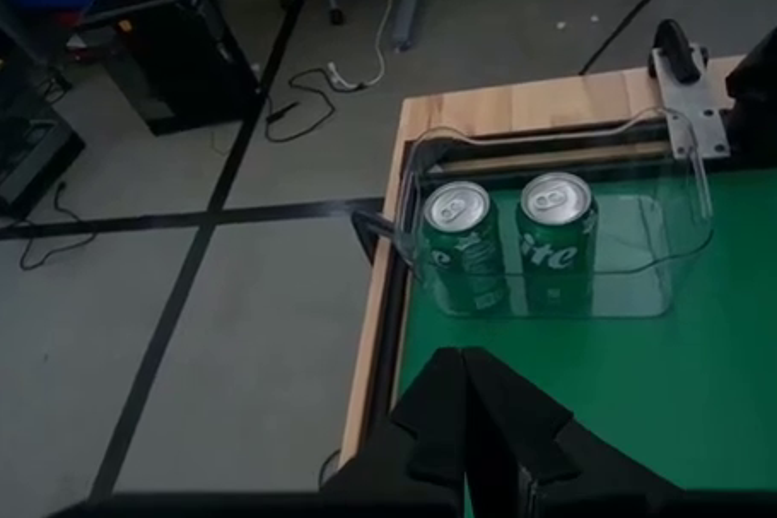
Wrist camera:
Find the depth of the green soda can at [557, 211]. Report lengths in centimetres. Approx. 43.3 cm
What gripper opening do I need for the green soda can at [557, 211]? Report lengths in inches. Approx. 2.4 in
